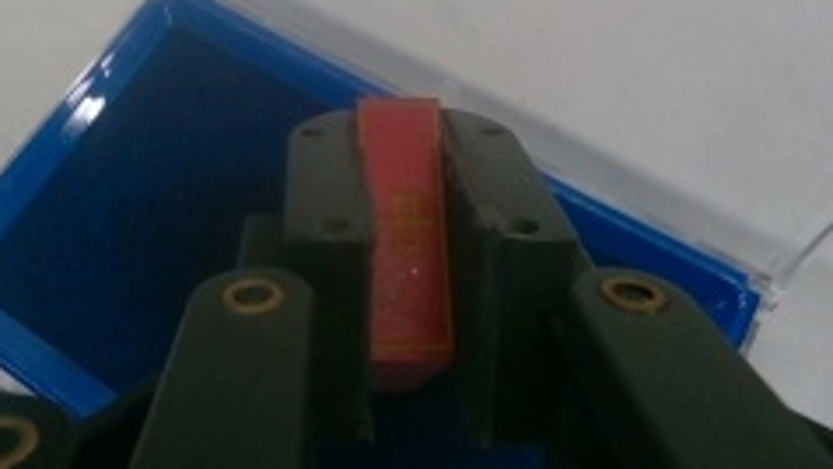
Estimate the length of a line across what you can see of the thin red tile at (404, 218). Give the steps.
True span ≈ 3.8 cm
Opposite edges: (399, 101), (413, 388)
Apparent span = √((413 − 399)² + (388 − 101)²) = 287 px
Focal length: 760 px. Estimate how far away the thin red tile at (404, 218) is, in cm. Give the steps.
Distance = focal length × true span ÷ apparent span = 760 × 3.8 ÷ 287 = 10.1 cm
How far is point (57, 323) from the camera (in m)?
0.14
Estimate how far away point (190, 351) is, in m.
0.06
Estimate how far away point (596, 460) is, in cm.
6.6
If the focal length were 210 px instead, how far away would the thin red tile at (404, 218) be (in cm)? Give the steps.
Distance = focal length × true span ÷ apparent span = 210 × 3.8 ÷ 287 = 2.8 cm
